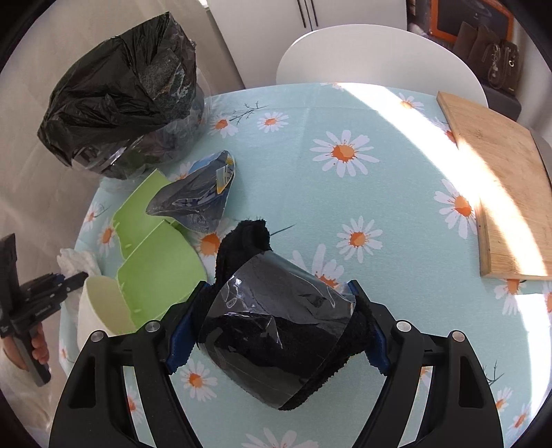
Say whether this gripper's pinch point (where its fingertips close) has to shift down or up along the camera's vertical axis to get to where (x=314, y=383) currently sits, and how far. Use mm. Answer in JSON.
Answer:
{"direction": "down", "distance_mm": 25}

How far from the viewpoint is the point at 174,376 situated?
0.148 meters

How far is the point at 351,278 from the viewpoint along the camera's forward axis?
0.148 meters

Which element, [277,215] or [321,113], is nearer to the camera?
[277,215]

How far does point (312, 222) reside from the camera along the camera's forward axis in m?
0.174

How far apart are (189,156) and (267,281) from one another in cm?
23.2

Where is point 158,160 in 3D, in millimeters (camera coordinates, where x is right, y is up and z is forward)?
(-139, 82, 216)

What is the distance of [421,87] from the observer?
22.0 cm

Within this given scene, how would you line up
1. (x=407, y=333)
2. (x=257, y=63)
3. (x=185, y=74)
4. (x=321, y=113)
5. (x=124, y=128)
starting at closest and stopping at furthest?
(x=407, y=333) < (x=124, y=128) < (x=185, y=74) < (x=321, y=113) < (x=257, y=63)

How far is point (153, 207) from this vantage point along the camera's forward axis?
176 millimetres

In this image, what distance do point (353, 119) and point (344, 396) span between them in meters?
0.269

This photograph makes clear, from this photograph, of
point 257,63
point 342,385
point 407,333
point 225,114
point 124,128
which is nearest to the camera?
point 407,333

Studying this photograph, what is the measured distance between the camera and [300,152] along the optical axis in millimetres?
207

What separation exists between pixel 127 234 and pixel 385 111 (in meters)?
0.331

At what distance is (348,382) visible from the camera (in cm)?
11.8

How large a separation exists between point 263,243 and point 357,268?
8.4cm

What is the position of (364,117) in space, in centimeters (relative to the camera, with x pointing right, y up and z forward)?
(10.4, 13.0, 20.6)

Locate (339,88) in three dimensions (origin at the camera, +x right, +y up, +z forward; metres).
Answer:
(0.090, 0.196, 0.239)

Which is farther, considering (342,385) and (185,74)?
(185,74)

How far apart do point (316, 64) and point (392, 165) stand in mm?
250

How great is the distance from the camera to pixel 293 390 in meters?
0.066

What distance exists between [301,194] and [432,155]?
0.492 feet

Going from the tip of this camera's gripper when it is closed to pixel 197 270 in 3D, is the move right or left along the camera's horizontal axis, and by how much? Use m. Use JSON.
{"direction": "left", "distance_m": 0.071}

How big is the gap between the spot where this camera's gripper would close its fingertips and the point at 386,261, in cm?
8.7

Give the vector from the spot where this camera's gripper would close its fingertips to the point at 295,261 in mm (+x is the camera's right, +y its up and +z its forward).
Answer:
(14, 12, 36)

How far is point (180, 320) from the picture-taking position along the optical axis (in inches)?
3.12

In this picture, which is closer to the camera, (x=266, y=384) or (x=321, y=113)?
(x=266, y=384)
